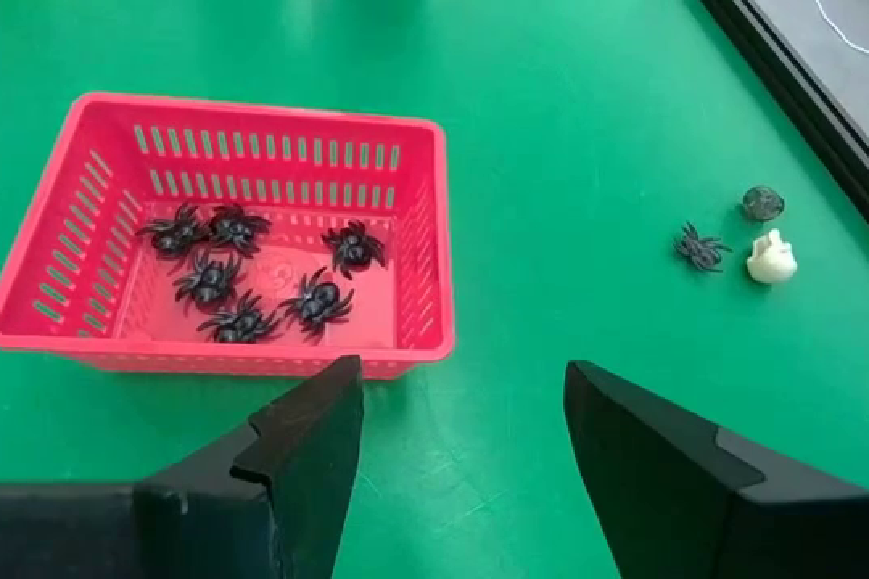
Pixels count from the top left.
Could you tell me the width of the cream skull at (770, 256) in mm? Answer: about 25mm
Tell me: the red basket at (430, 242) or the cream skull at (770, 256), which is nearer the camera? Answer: the red basket
